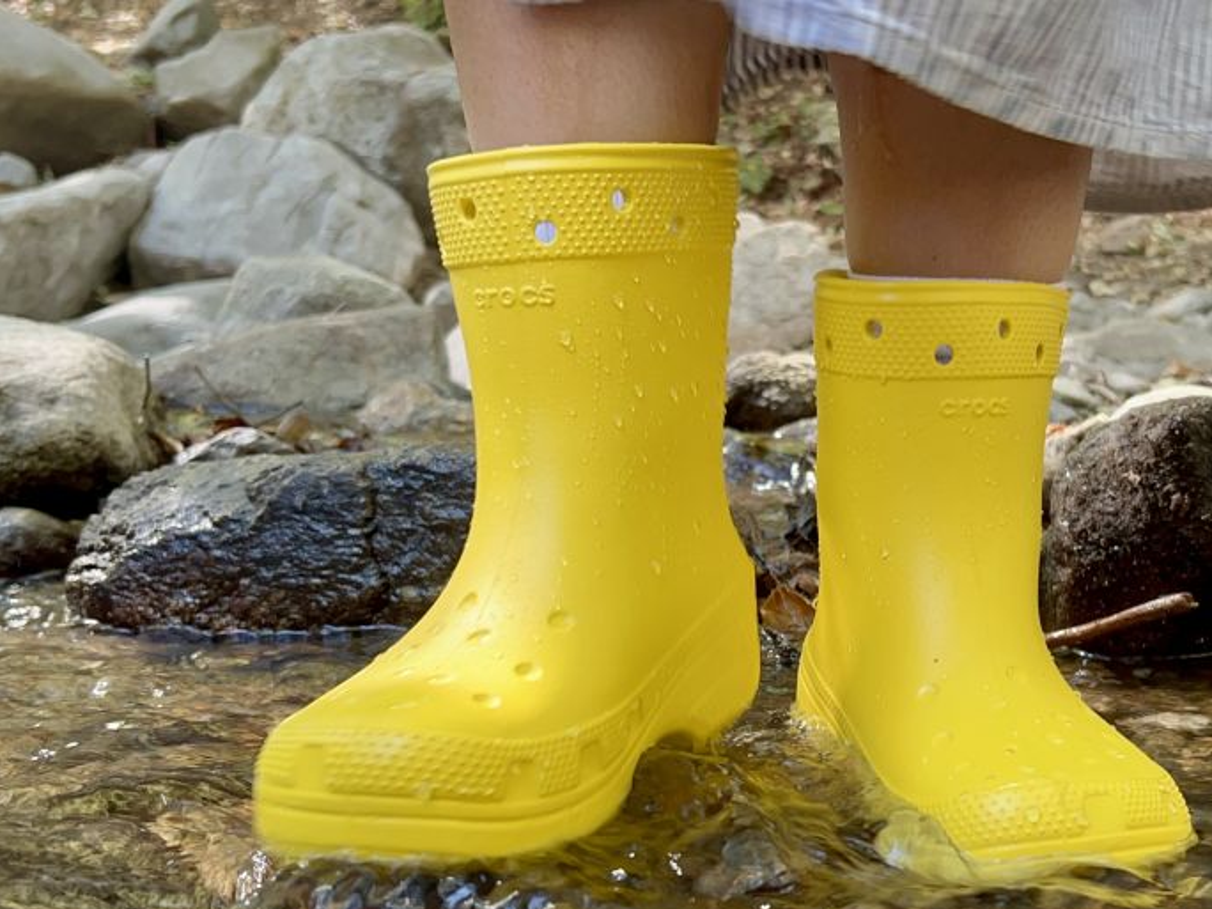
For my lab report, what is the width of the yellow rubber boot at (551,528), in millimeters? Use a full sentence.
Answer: The true width of the yellow rubber boot at (551,528) is 91 mm.
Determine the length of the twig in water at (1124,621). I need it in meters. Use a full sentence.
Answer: The actual length of the twig in water at (1124,621) is close to 0.066 m.
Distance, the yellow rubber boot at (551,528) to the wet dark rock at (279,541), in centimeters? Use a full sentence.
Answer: A string stretched from the yellow rubber boot at (551,528) to the wet dark rock at (279,541) would measure 53.0 cm.
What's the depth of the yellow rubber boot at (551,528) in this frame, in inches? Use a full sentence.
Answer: Looking through the camera, the yellow rubber boot at (551,528) is about 33.3 in away.
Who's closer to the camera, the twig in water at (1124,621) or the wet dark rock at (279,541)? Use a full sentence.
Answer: In the comparison between the twig in water at (1124,621) and the wet dark rock at (279,541), the closer to the camera is the twig in water.
